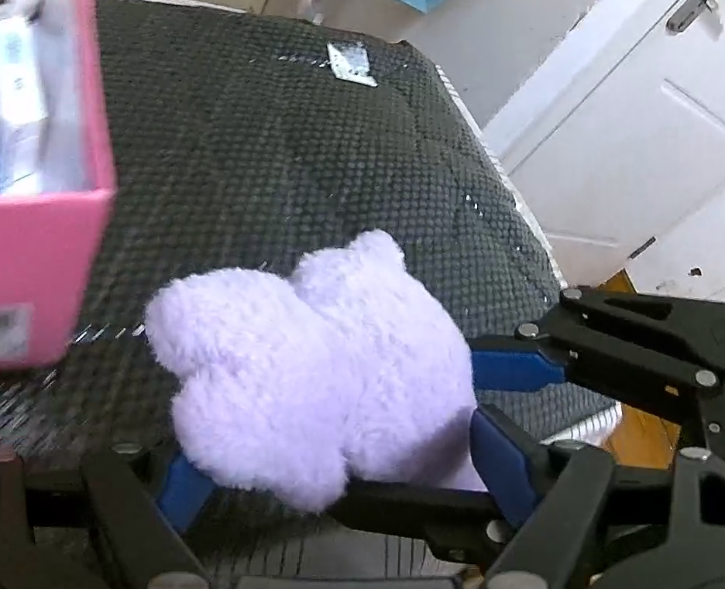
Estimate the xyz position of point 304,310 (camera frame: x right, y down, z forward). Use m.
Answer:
(-0.015, 0.004, 0.145)

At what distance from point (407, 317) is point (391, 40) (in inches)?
41.58

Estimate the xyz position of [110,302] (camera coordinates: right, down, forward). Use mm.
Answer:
(-114, 4, 245)

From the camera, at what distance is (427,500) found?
0.139 metres

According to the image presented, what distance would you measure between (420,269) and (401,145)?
11.7 cm

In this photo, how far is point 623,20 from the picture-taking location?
2.560 ft

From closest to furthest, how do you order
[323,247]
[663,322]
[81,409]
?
1. [663,322]
2. [81,409]
3. [323,247]

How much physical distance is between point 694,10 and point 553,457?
0.984m

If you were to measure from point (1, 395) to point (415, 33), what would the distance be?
3.374ft

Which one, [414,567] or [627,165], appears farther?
[627,165]

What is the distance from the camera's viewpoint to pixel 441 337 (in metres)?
0.164

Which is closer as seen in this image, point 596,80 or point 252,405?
point 252,405

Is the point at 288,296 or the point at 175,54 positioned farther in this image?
the point at 175,54

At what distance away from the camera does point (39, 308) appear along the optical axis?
0.171 meters

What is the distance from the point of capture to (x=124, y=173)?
0.287 m

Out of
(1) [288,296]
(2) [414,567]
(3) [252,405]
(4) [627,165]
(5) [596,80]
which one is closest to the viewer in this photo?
(3) [252,405]

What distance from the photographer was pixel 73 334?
227 mm

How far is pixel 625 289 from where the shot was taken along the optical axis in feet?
5.756

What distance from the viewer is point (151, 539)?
71 mm

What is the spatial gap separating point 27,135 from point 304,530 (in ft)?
0.702

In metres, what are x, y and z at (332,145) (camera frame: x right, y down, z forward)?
(-0.020, -0.102, 0.388)

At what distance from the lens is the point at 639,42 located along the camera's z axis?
83.0 centimetres

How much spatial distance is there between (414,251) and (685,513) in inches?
12.14
